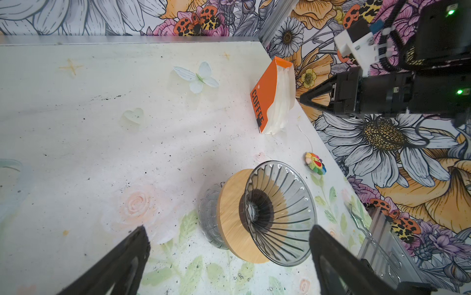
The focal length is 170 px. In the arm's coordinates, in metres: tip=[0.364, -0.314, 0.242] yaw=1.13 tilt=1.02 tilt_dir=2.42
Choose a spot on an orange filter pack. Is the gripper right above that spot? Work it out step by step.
Orange filter pack: at (273, 92)
Going straight down, the gripper lands at: (170, 238)
Error right in the image ≈ 0.177 m
Error up in the image ≈ 0.283 m
Image right, in the arm's axes = (cos(yaw), sin(yaw)) = (cos(1.13), sin(1.13)) = (0.427, 0.904)
Image up, in the arm's axes = (-sin(yaw), cos(yaw)) = (-0.904, 0.427)
Move = error right × image right + error up × image up = 0.177 × (0.427, 0.904) + 0.283 × (-0.904, 0.427) = (-0.180, 0.281) m
Goal = tip + move = (0.364, -0.314) + (-0.180, 0.281) = (0.184, -0.033) m
Length of the move = √((-0.180)² + 0.281²) = 0.334 m
Lined up (within 0.02 m)? 0.334 ≥ 0.02, so no
